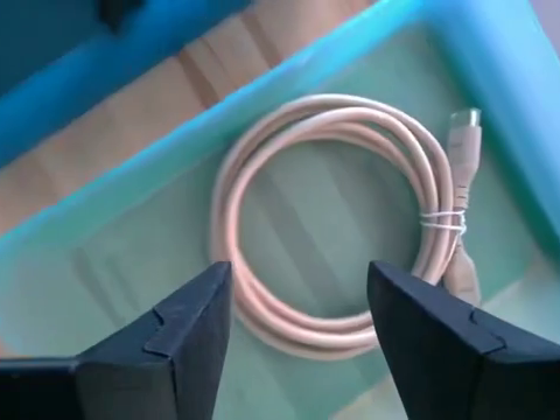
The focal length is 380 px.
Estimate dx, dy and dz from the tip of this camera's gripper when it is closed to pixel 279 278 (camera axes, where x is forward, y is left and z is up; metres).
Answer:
(0.111, 0.008, -0.021)

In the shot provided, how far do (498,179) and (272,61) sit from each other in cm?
15.4

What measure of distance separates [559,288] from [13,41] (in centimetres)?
34.0

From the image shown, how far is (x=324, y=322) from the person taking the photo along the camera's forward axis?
210 mm

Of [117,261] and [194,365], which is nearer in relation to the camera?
[194,365]

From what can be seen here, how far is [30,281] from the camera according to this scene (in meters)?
0.203

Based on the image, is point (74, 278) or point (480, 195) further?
point (480, 195)

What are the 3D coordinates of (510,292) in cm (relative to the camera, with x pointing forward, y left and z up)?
(23.8, -14.3, -5.1)

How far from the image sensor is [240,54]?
0.714 feet

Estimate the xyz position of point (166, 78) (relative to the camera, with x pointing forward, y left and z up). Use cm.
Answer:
(21.2, 6.5, 7.4)

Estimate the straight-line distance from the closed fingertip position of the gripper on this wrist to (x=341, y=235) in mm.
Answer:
119

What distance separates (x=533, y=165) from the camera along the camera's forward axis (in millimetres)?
212

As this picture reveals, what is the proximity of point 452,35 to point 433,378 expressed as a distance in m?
0.191

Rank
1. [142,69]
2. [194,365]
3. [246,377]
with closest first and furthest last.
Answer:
[194,365] → [142,69] → [246,377]

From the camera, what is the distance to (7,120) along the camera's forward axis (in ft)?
0.491

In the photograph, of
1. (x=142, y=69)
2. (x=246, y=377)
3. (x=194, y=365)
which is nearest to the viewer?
(x=194, y=365)

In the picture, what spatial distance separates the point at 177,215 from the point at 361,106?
11.9 cm

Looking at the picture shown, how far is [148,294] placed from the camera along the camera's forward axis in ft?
0.692

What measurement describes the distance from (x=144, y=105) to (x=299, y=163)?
0.094 m

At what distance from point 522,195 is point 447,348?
0.202m

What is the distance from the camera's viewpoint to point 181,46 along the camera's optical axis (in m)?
0.204

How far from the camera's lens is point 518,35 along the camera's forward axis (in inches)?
6.94

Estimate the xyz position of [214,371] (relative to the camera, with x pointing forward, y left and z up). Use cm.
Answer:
(8.4, 1.5, -3.6)

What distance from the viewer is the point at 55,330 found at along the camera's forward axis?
8.09 inches

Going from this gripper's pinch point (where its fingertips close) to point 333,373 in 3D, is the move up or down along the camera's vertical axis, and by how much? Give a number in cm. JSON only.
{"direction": "down", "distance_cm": 8.0}

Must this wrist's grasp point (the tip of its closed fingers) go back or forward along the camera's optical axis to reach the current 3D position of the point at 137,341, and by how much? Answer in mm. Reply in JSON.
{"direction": "back", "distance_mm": 48}

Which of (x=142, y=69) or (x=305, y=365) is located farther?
(x=305, y=365)
